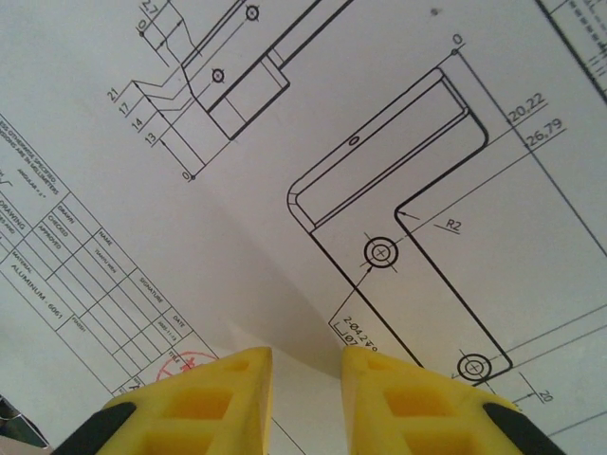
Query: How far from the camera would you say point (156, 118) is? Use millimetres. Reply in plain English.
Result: Point (156, 118) appears at a camera distance of 87 mm.
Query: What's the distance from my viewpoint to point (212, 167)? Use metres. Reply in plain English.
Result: The camera is separated from point (212, 167) by 0.088 m.
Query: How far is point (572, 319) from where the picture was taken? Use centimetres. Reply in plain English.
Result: From the lens, point (572, 319) is about 8.0 cm away.
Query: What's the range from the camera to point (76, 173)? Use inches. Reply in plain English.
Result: Seen from the camera, point (76, 173) lies at a depth of 3.8 in.
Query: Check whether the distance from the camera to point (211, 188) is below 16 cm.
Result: Yes
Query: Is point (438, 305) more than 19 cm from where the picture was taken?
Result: No
